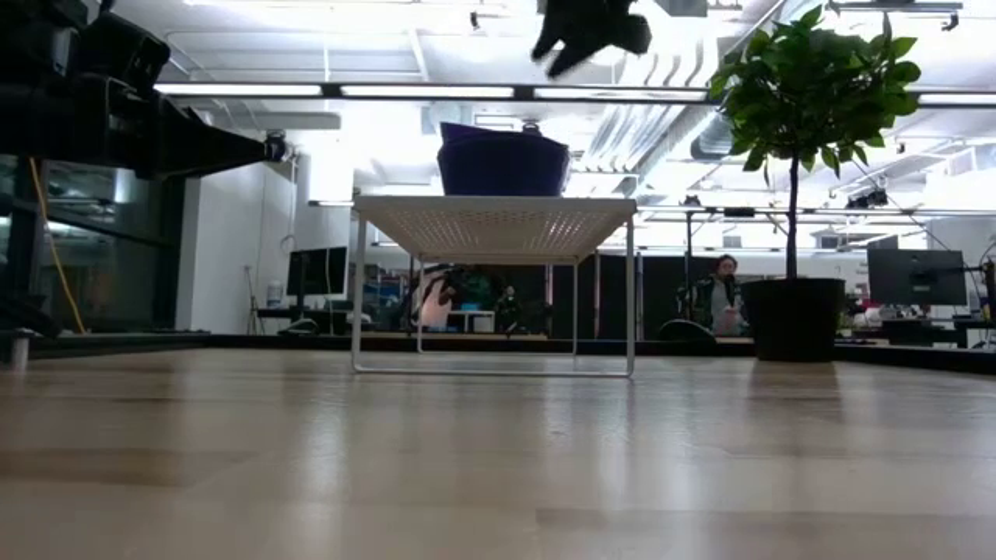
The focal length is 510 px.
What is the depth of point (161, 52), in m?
0.41
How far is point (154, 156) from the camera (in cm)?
37.0
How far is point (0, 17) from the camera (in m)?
0.37
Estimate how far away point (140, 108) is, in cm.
36.1
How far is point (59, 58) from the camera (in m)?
0.40
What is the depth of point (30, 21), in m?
0.38
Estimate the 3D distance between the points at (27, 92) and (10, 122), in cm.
2.4
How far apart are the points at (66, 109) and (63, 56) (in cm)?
13.5
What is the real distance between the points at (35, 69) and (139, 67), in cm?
7.4
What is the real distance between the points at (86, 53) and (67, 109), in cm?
8.9
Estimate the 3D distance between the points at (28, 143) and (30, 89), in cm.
3.9
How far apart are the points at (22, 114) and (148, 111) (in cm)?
9.2
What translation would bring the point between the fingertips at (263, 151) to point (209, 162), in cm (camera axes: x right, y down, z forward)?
-2.9, 1.6, -2.9
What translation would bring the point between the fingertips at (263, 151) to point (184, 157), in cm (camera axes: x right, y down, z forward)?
-4.3, 1.4, -3.8
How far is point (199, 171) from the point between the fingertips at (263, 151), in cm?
6.1
